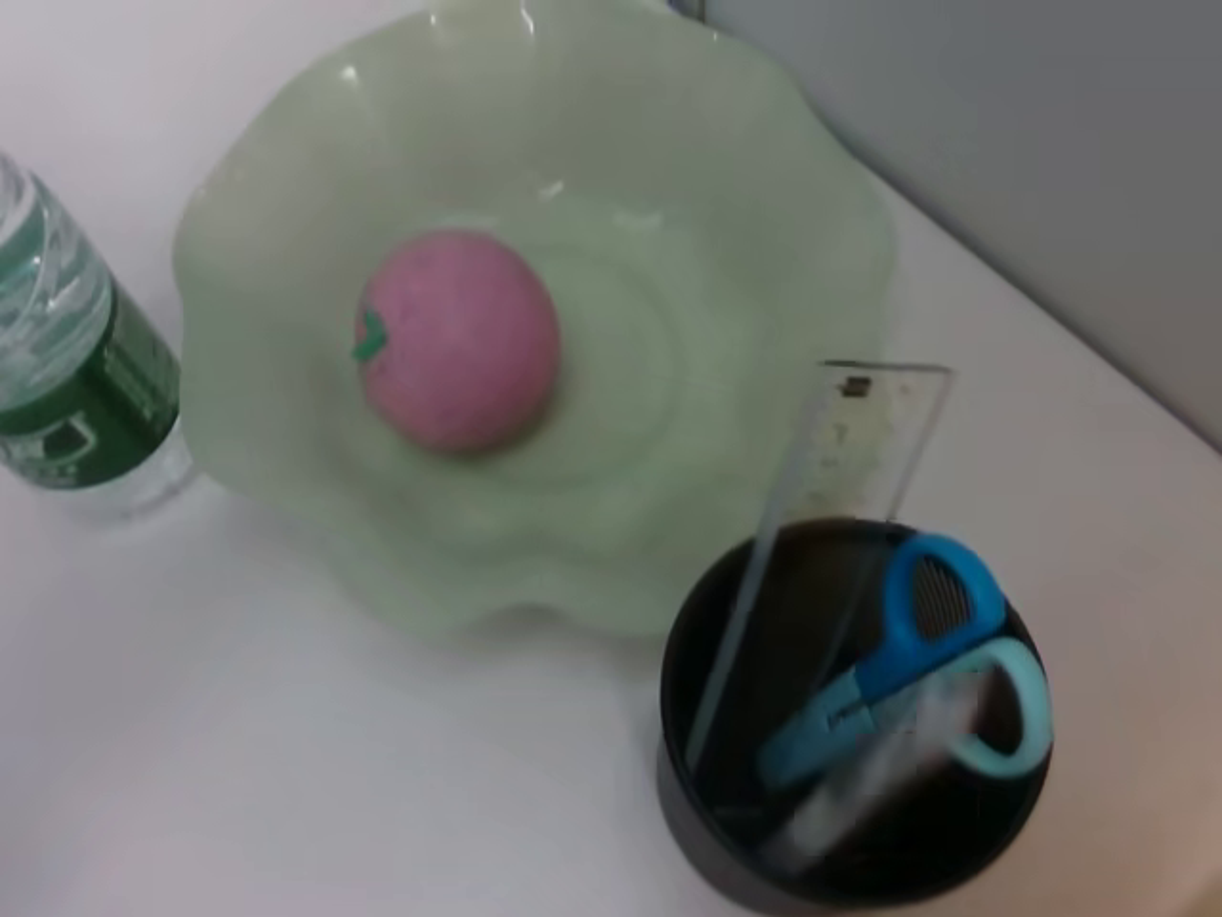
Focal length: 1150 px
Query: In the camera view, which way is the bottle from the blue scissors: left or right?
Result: Left.
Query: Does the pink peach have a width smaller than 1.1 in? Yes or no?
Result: No.
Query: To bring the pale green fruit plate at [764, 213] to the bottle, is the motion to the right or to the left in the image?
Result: Left.
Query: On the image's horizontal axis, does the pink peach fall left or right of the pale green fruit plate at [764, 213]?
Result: Left.
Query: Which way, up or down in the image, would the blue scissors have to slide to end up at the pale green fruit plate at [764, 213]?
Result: Up.
